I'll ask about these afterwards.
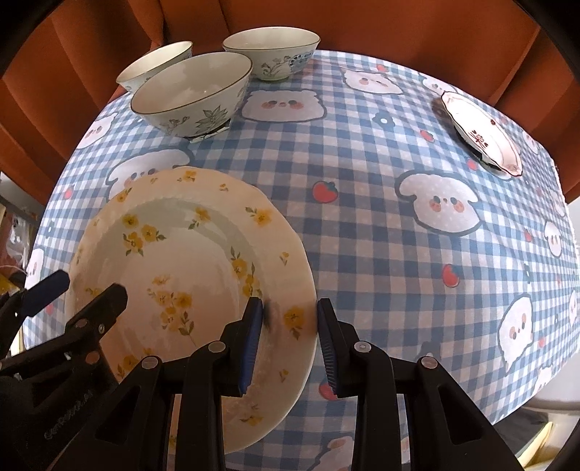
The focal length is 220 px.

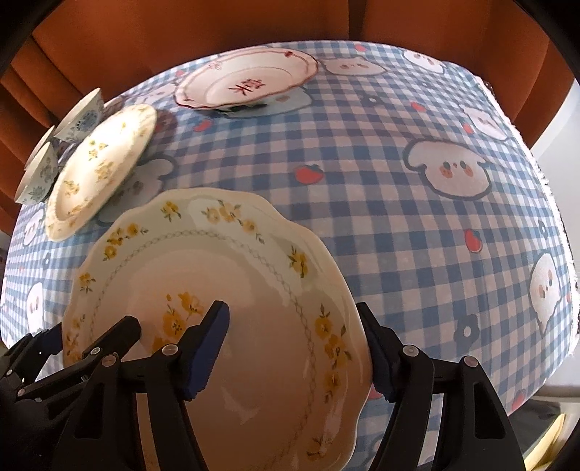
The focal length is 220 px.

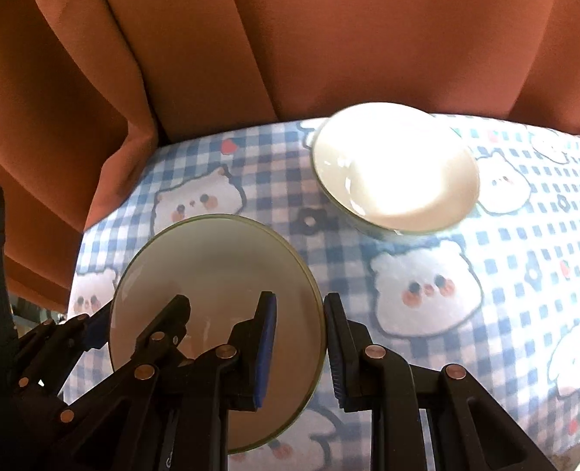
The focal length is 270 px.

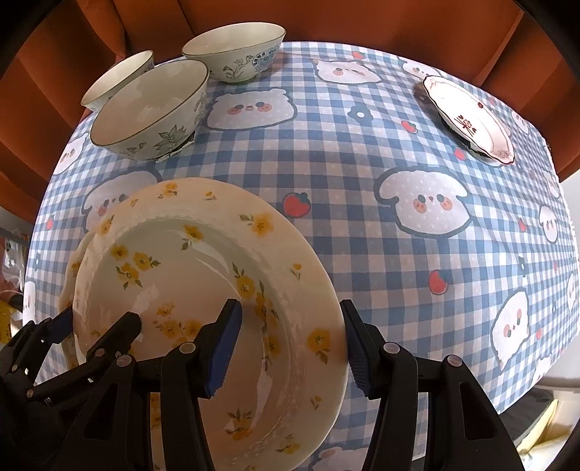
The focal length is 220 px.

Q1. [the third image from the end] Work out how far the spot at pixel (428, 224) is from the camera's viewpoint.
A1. 15.3 centimeters

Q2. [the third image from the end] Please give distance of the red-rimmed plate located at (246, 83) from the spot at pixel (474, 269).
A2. 32.5 centimeters

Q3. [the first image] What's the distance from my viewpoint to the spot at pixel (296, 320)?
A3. 11.4 centimeters

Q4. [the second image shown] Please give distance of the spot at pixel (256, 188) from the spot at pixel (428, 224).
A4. 14.3 centimeters

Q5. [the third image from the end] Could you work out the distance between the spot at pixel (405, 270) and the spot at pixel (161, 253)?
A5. 17.3 centimeters

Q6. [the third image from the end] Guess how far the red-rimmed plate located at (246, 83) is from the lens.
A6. 22.9 centimeters

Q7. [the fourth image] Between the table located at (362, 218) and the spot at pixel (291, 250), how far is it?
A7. 9.8 centimeters

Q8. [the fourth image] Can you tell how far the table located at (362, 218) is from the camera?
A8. 17.9 centimeters

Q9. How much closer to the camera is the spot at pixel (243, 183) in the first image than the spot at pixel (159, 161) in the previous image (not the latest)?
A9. 15.4 centimeters

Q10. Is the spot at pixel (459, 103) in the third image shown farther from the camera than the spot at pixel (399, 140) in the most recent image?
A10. yes

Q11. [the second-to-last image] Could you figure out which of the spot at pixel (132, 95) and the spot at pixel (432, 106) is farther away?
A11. the spot at pixel (432, 106)

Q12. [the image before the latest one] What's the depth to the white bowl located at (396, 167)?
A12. 21.5 centimeters

